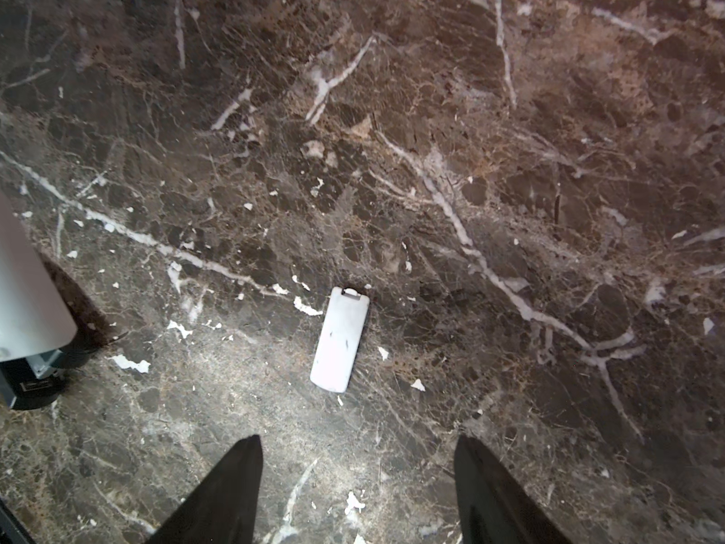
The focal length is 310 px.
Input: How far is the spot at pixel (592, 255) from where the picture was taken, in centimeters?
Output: 18.6 centimeters
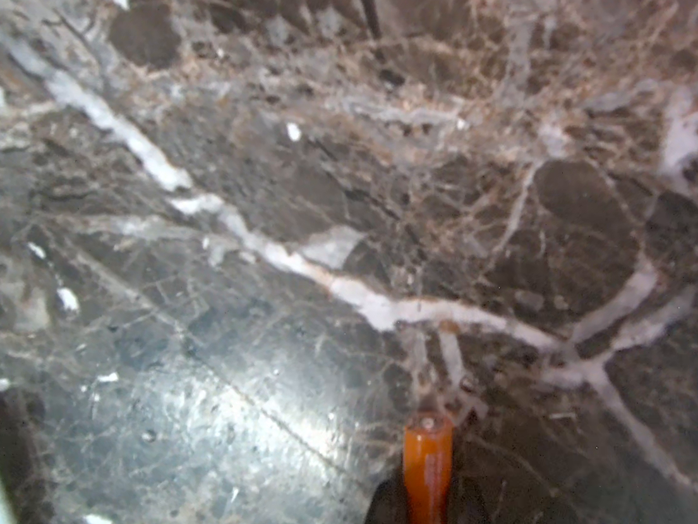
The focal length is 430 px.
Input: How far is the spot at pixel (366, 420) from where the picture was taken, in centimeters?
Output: 9.8 centimeters
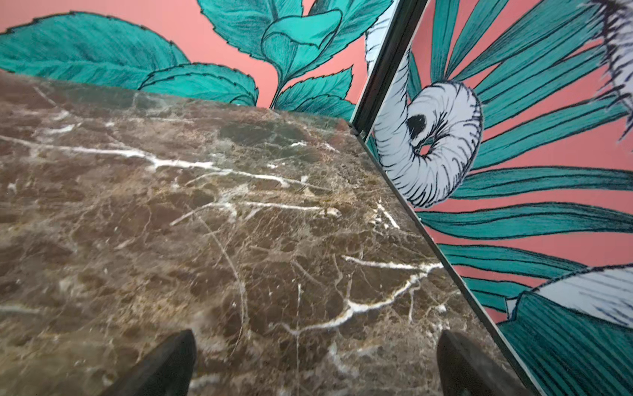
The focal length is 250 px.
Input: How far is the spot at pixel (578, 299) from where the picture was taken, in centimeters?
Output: 23.0 centimeters
